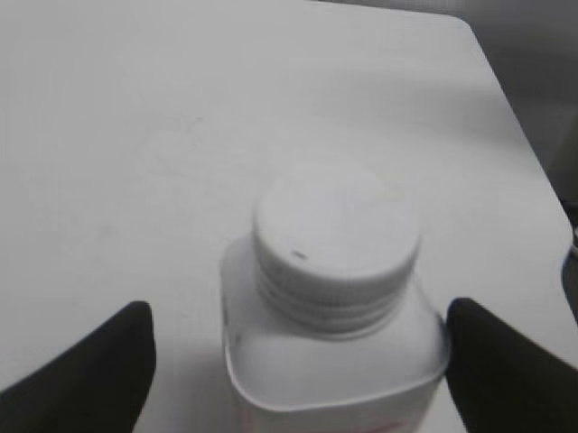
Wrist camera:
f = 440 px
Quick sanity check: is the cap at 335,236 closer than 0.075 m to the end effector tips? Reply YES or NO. YES
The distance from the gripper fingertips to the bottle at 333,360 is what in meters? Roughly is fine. ~0.02 m
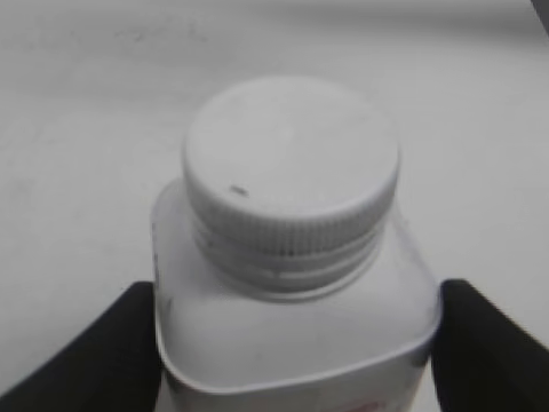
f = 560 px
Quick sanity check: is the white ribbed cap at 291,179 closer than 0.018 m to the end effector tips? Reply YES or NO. NO
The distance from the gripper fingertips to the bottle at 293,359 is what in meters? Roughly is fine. ~0.02 m
